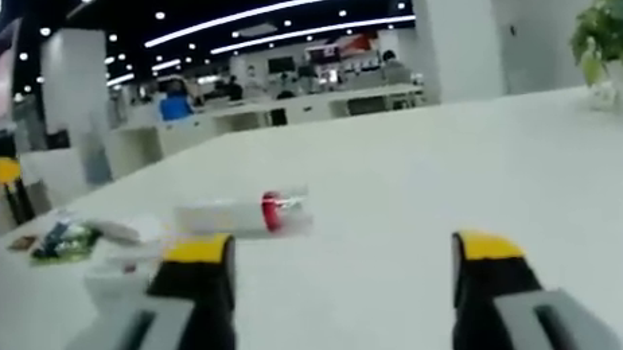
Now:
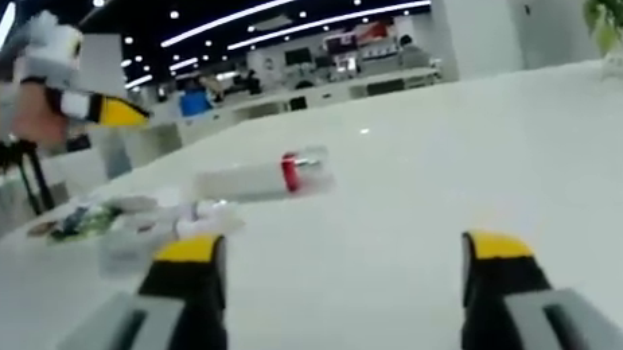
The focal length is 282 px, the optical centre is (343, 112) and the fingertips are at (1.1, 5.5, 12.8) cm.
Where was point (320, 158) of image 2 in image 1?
[300, 199]
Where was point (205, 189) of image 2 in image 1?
[186, 224]
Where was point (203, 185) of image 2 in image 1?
[184, 220]
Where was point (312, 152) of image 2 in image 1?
[293, 194]
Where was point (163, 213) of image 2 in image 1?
[145, 249]
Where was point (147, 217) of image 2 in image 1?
[129, 252]
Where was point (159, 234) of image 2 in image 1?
[142, 275]
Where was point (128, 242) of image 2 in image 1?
[111, 279]
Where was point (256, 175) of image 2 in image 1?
[236, 213]
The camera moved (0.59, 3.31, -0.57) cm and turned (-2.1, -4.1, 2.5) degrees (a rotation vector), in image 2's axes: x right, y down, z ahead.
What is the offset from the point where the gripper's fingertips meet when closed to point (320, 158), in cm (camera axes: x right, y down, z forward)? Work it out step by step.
In image 1: (300, 199)
Lens distortion: too large to triangulate
Depth by eye ≈ 29.1 cm
Right of the camera = (x - centre x) * depth / focal length = (320 - 343) * 29.1 / 282 = -2.4 cm
Down from the camera = (y - centre y) * depth / focal length = (158 - 112) * 29.1 / 282 = 4.7 cm
Offset = (right, down, depth) - fingertips = (-2.4, 4.7, 29.1) - (1.1, 5.5, 12.8) = (-3.5, -0.8, 16.3) cm
Would the fingertips close on that exact spot? no
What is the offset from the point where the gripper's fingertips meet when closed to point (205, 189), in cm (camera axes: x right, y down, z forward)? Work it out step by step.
In image 1: (186, 224)
Lens distortion: too large to triangulate
Depth by eye ≈ 29.9 cm
Right of the camera ≈ -16.5 cm
Down from the camera ≈ 9.1 cm
Offset = (right, down, depth) - fingertips = (-16.5, 9.1, 29.9) - (1.1, 5.5, 12.8) = (-17.6, 3.6, 17.1) cm
Would the fingertips close on that exact spot? no
